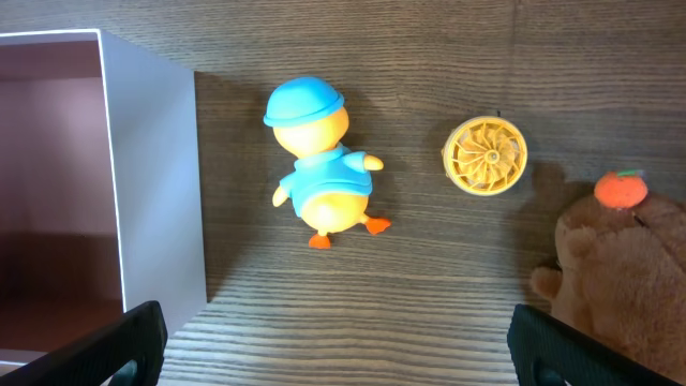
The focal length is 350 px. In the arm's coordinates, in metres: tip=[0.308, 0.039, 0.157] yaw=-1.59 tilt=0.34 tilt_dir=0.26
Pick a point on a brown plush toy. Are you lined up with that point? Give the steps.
Brown plush toy: at (616, 291)
Going straight down, the gripper lands at: (360, 222)
Gap right in the image: about 0.140 m
Gap up in the image: about -0.025 m
Image right, in the arm's axes = (cos(yaw), sin(yaw)) = (cos(-1.59), sin(-1.59)) = (-0.019, -1.000)
Image up, in the arm's axes = (-sin(yaw), cos(yaw)) = (1.000, -0.019)
Move = gap right * image right + gap up * image up = 0.140 * (-0.019, -1.000) + (-0.025) * (1.000, -0.019) = (-0.028, -0.140) m
Target = tip + move = (0.308, 0.039) + (-0.028, -0.140) = (0.280, -0.101) m
Distance to move = sqrt((-0.028)^2 + (-0.140)^2) = 0.143 m
Lined up (within 0.02 m)? 0.143 >= 0.02, so no
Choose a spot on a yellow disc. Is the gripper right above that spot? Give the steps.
Yellow disc: at (486, 156)
Going straight down, the gripper lands at: (360, 222)
Gap right in the image: about 0.078 m
Gap up in the image: about 0.046 m
Image right, in the arm's axes = (cos(yaw), sin(yaw)) = (cos(-1.59), sin(-1.59)) = (-0.019, -1.000)
Image up, in the arm's axes = (-sin(yaw), cos(yaw)) = (1.000, -0.019)
Move = gap right * image right + gap up * image up = 0.078 * (-0.019, -1.000) + 0.046 * (1.000, -0.019) = (0.045, -0.079) m
Target = tip + move = (0.308, 0.039) + (0.045, -0.079) = (0.353, -0.040) m
Distance to move = sqrt(0.045^2 + (-0.079)^2) = 0.091 m
Lined up (within 0.02 m)? 0.091 >= 0.02, so no
